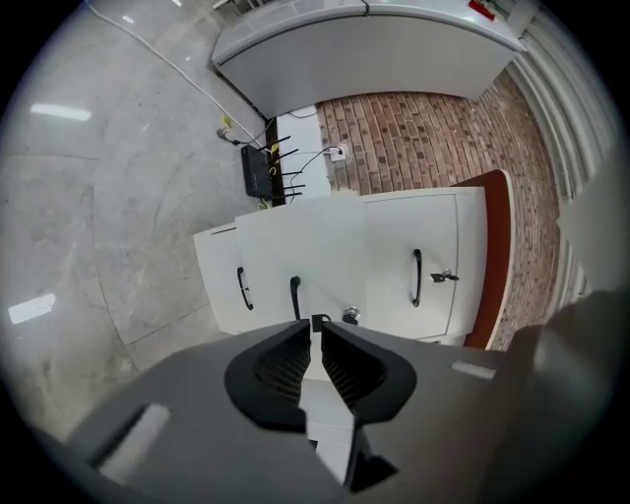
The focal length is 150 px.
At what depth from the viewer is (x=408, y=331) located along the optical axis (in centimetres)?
29.5

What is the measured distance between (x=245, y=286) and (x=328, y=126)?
3.175 ft

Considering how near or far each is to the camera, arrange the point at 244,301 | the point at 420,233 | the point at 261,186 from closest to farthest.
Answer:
the point at 420,233, the point at 244,301, the point at 261,186

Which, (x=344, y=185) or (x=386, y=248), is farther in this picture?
(x=344, y=185)

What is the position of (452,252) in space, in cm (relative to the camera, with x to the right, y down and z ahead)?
(27.2, 0.0, 23.5)

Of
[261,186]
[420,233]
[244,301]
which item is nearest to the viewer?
[420,233]

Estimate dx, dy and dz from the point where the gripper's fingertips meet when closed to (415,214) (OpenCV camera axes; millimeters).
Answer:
(182, -127, 138)

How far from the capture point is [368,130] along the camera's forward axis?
27.27 inches

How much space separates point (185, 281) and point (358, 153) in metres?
0.98

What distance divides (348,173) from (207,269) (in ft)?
2.63

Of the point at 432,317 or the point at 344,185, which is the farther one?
the point at 344,185

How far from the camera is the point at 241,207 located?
61.7 cm

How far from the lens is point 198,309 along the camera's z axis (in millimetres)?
403

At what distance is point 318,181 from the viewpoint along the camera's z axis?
79.6cm

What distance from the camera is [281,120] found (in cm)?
74.3

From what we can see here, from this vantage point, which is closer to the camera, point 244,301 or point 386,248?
point 386,248

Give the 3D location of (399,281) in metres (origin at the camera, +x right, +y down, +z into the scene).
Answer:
(0.173, 0.060, 0.284)

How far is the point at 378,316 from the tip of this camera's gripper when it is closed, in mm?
260

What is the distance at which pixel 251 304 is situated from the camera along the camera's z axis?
378 mm

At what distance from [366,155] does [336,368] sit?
931 millimetres

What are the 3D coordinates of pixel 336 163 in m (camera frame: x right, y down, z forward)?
(0.114, -0.503, 0.764)

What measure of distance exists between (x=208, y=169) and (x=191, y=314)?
1.683 feet

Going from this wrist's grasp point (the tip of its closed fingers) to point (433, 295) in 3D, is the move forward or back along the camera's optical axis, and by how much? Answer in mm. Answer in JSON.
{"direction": "forward", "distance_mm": 153}

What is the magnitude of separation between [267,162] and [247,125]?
9.24 inches

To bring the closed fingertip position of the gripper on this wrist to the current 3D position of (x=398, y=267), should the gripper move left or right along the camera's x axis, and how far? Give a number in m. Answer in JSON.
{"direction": "right", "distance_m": 0.159}

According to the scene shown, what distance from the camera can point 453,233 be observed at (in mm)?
229

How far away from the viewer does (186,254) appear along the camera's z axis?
381 millimetres
